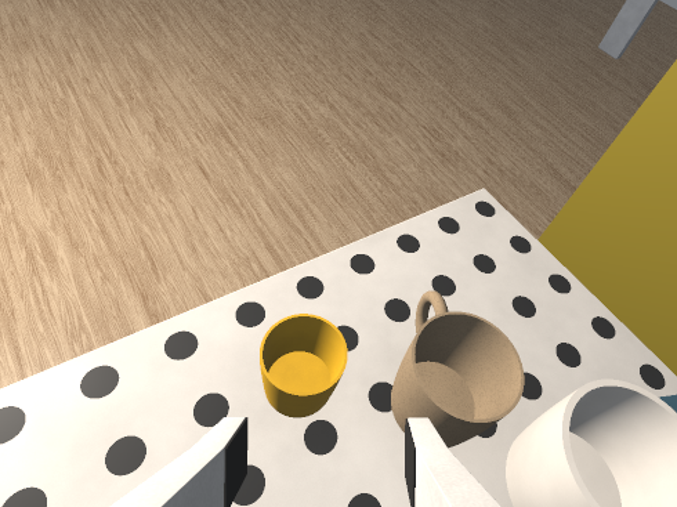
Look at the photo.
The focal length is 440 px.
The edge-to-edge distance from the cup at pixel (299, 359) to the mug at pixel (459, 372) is 0.038m.
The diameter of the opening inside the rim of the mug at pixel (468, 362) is 0.072m.
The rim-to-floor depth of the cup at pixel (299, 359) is 0.050m.
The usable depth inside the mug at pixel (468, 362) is 0.072m.
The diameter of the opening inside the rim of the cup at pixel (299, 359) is 0.054m.
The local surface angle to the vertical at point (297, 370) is 90 deg.
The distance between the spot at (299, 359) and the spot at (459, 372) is 0.129m.
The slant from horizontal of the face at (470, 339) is 89 deg.
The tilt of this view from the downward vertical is 38 deg.
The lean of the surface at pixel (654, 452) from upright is 1 deg.
